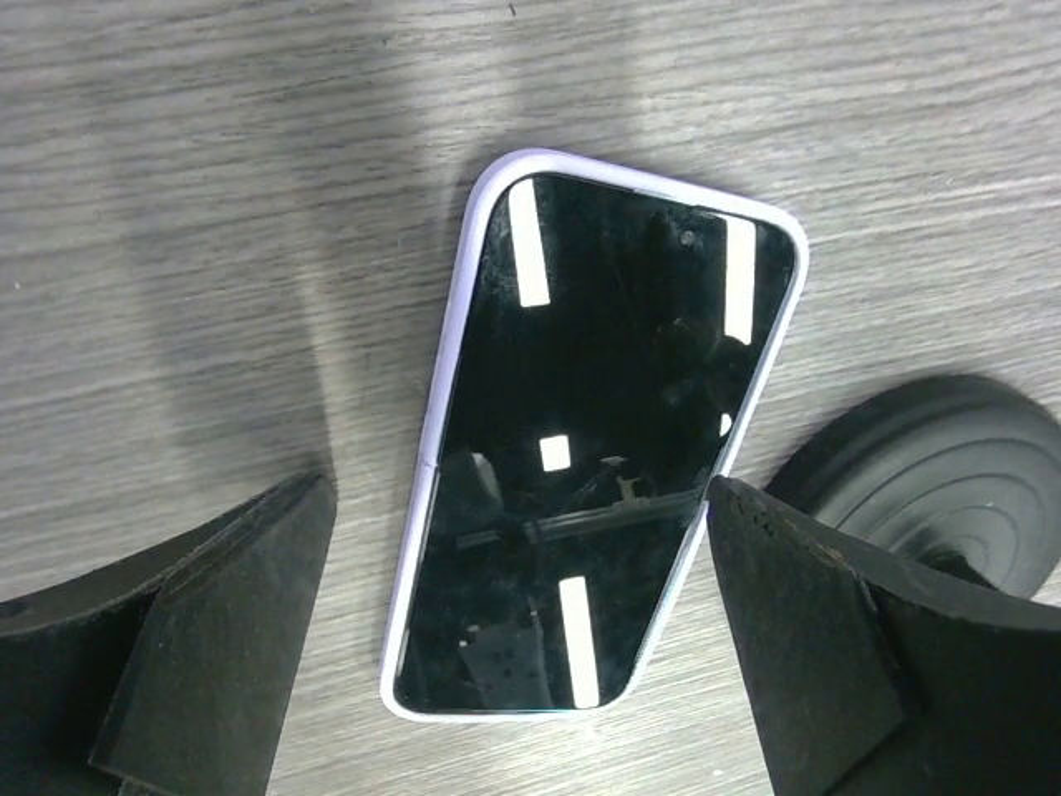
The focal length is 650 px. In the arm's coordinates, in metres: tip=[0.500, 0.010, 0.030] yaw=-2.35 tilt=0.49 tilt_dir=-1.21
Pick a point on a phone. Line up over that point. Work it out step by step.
Phone: at (597, 448)
Going straight down, the gripper lands at: (516, 479)
Offset right in the picture ≈ 0.019 m
Offset up in the picture ≈ 0.005 m
Picture right, in the arm's axes = (cos(yaw), sin(yaw)) = (cos(-2.35), sin(-2.35)) = (-0.703, -0.711)
Picture up, in the arm's axes = (-sin(yaw), cos(yaw)) = (0.711, -0.703)
Move = offset right × picture right + offset up × picture up = 0.019 × (-0.703, -0.711) + 0.005 × (0.711, -0.703) = (-0.010, -0.017) m
Goal = tip + move = (0.500, 0.010) + (-0.010, -0.017) = (0.490, -0.007) m
Distance to move = √((-0.010)² + (-0.017)²) = 0.01972 m
Lined up before moving (within 0.02 m)? 0.01972 < 0.02, so yes
